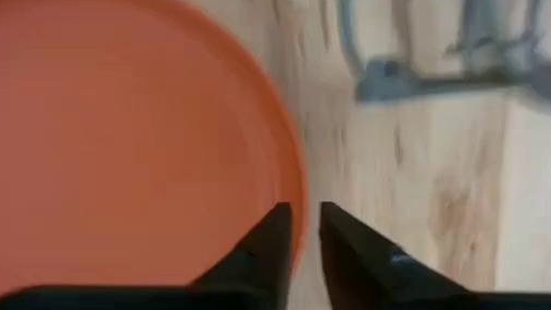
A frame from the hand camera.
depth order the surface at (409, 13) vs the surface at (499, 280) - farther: surface at (499, 280)
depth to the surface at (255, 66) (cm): 17.7
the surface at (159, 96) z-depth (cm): 17.1
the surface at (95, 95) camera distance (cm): 16.8
